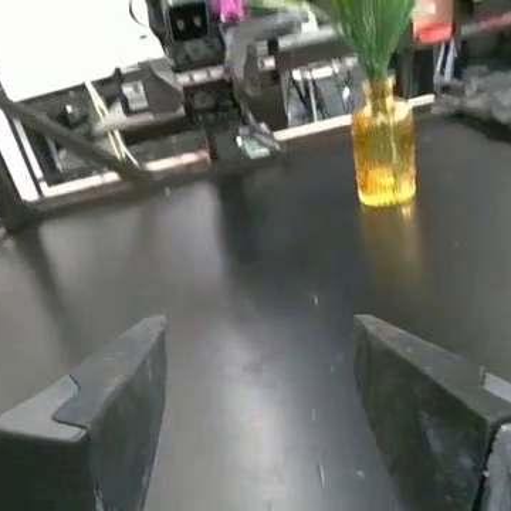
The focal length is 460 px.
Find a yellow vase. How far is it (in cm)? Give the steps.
Pixel: (382, 119)
Opposite edges: (378, 81), (389, 205)
Size in pixels = sqrt((389 - 378)**2 + (205 - 81)**2) = 124 px
Real size ~ 13.4 cm
Distance = focal length * real size / size in pixels = 460 * 13.4 / 124 = 49.7 cm
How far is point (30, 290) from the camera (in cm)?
53.6
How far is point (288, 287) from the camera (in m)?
0.417
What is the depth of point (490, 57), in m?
2.879
